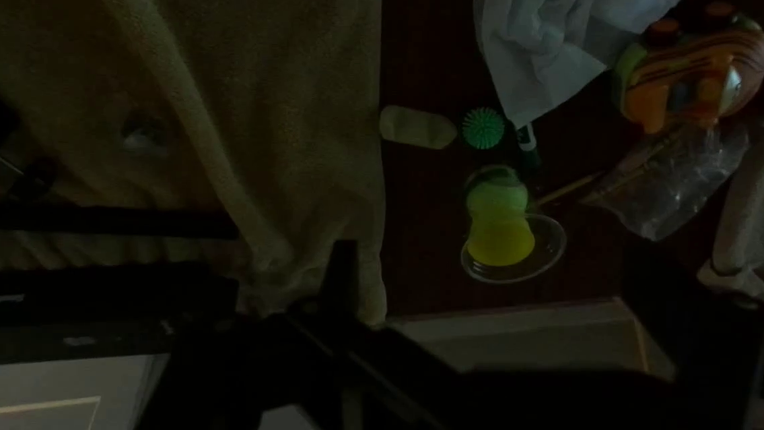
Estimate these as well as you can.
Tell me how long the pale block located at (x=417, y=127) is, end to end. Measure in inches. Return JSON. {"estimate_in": 3.0}
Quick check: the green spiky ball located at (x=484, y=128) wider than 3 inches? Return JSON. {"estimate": false}
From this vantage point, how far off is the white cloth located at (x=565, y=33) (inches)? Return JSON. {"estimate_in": 15.6}
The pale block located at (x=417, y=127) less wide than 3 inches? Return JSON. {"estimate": true}
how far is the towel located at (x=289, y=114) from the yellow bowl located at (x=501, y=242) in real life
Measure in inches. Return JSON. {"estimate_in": 8.8}
